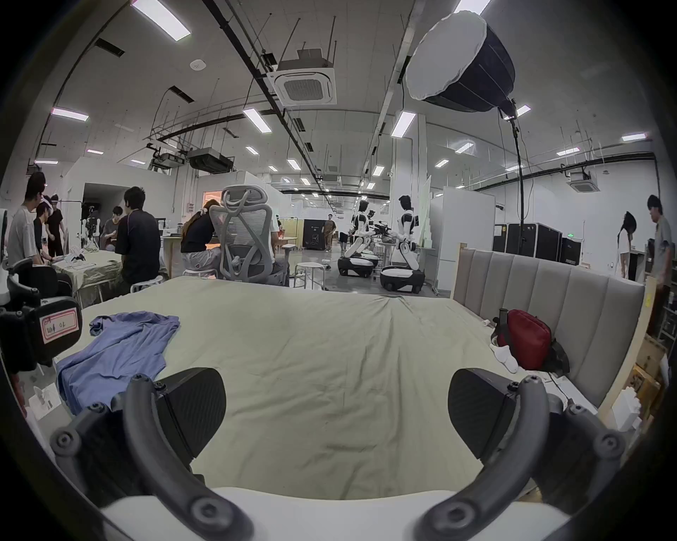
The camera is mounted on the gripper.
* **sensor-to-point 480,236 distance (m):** 2.74
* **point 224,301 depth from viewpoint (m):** 0.89
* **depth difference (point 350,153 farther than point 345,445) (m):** 6.63
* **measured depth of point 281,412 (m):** 0.33
